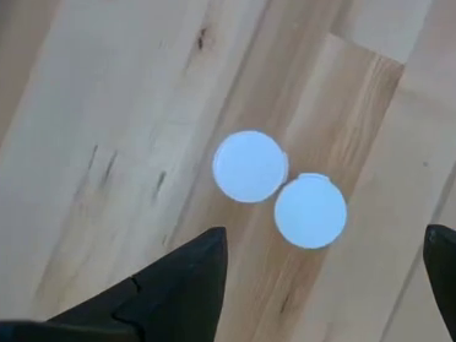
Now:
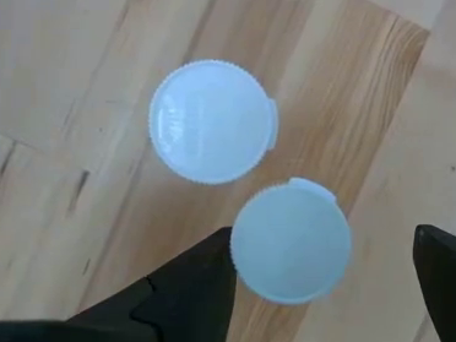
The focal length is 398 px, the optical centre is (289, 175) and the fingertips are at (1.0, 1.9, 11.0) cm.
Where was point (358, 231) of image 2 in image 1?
[355, 209]
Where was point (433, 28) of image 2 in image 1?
[407, 63]
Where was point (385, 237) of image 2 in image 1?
[377, 214]
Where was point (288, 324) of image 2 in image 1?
[309, 276]
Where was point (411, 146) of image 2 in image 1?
[393, 148]
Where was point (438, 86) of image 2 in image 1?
[412, 104]
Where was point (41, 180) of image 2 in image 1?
[133, 178]
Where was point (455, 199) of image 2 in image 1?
[427, 187]
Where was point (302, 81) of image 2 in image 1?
[312, 106]
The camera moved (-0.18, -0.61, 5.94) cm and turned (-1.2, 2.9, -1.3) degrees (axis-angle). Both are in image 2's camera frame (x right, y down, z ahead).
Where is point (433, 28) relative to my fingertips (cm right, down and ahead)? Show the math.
In image 1: (407, 63)
Lens distortion: small
Without the rotation = (407, 63) rotated by (1.2, -2.9, 1.3) degrees = (389, 58)
Disparity in x = 389 - 433 = -44 px
Pixels from centre = 389 - 289 = 100 px
Depth = (focal length * move right - pixels from centre * move ahead) / disparity = (398 * (-0.18) - 100 * 5.94) / (-44) = (-71.64 - 594) / (-44) = -665.64 / (-44) = 15.1 cm
Right of the camera = (x - centre x) * depth / focal length = (433 - 289) * 15.1 / 398 = 5.5 cm
Down from the camera = (y - centre y) * depth / focal length = (28 - 175) * 15.1 / 398 = -5.6 cm
From the fingertips = (right, down, depth) - fingertips = (5.5, -5.6, 15.1) - (1.0, 1.9, 11.0) = (4.5, -7.5, 4.1) cm
Between the fingers? no
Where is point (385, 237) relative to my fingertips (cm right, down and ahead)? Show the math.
In image 1: (377, 214)
Lens distortion: small
Without the rotation = (377, 214) rotated by (1.2, -2.9, 1.3) degrees = (355, 207)
Disparity in x = 355 - 385 = -30 px
Pixels from centre = 355 - 289 = 66 px
Depth = (focal length * move right - pixels from centre * move ahead) / disparity = (398 * (-0.18) - 66 * 5.94) / (-30) = (-71.64 - 392.04) / (-30) = -463.68 / (-30) = 15.5 cm
Right of the camera = (x - centre x) * depth / focal length = (385 - 289) * 15.5 / 398 = 3.7 cm
Down from the camera = (y - centre y) * depth / focal length = (237 - 175) * 15.5 / 398 = 2.4 cm
From the fingertips = (right, down, depth) - fingertips = (3.7, 2.4, 15.5) - (1.0, 1.9, 11.0) = (2.7, 0.5, 4.5) cm
Between the fingers? no
